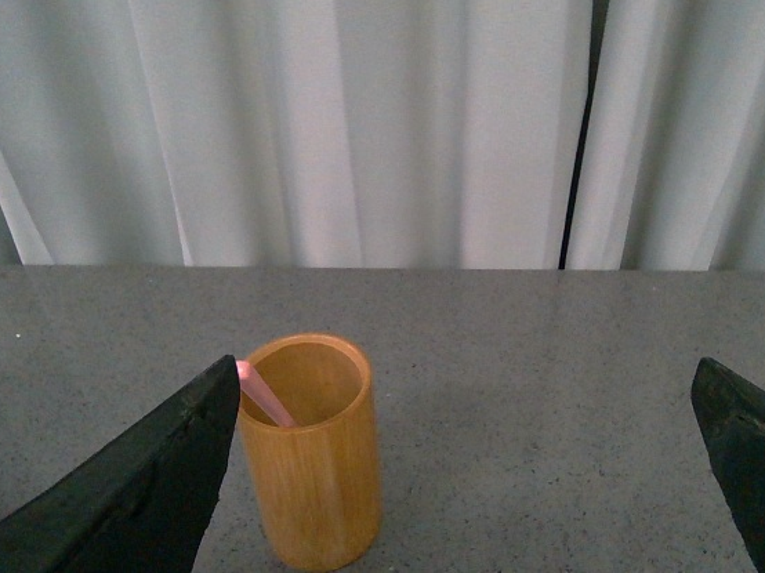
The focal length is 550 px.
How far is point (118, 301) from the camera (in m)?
0.60
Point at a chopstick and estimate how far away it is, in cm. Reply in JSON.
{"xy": [263, 395], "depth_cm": 23.7}
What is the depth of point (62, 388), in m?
0.48
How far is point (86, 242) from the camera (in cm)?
65.9
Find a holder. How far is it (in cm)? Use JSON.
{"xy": [310, 457], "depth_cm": 28.3}
